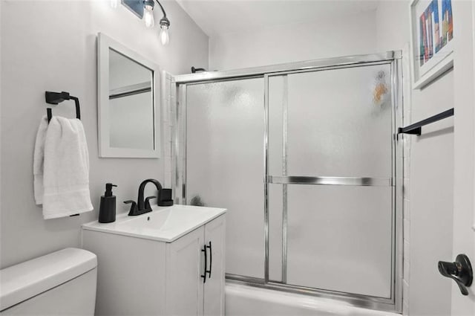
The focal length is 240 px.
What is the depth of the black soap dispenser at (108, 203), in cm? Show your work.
Endpoints: (109, 182), (107, 223)
Real size ≈ 20.2 cm
Size in the image = √((109 − 107)² + (223 − 182)²) = 41 px
Depth = focal length × real size ÷ size in the image = 240 × 20.2 ÷ 41 = 118.2 cm
